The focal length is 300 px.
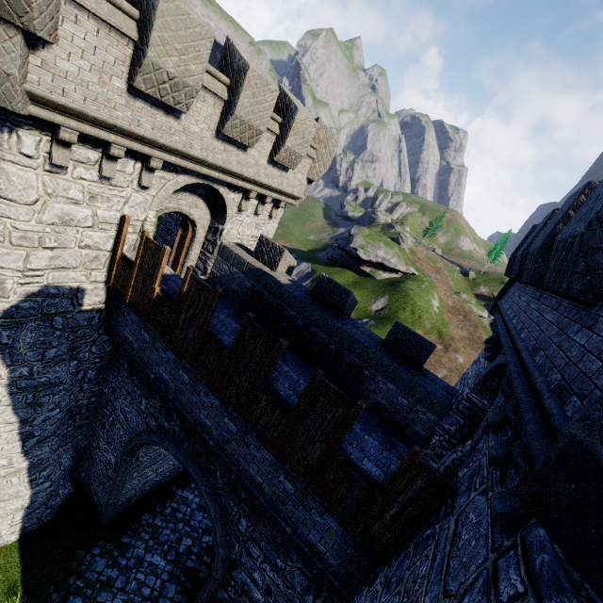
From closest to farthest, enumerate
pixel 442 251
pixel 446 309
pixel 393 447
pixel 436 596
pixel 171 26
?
1. pixel 436 596
2. pixel 171 26
3. pixel 393 447
4. pixel 446 309
5. pixel 442 251

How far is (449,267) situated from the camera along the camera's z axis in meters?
66.1

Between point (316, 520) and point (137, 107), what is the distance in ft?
32.5

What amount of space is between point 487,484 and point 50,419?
40.7 feet

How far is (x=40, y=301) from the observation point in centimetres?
805

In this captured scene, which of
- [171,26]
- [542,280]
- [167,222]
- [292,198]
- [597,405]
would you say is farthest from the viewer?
[167,222]

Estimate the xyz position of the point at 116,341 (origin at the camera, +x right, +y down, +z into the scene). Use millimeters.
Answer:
(-6002, 1298, 9773)

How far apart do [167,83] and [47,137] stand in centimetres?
277

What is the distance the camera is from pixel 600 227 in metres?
3.00

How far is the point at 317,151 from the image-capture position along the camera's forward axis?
12.8 metres

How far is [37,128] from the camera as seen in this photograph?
6.19 meters

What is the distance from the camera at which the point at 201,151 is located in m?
8.71

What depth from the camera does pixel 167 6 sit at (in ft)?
19.4

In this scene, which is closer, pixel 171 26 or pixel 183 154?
pixel 171 26

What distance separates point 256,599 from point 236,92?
45.1ft

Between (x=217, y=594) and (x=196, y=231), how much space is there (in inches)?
468

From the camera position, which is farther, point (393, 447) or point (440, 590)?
point (393, 447)

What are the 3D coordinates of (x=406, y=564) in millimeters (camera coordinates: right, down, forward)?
(1580, 3961, 4535)

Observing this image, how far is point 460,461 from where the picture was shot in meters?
5.20

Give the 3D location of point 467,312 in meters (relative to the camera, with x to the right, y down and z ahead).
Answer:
(26.82, 1.75, 48.62)

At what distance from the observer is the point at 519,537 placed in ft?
8.82

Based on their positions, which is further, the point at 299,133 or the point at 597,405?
the point at 299,133

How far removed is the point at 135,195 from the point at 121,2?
403cm
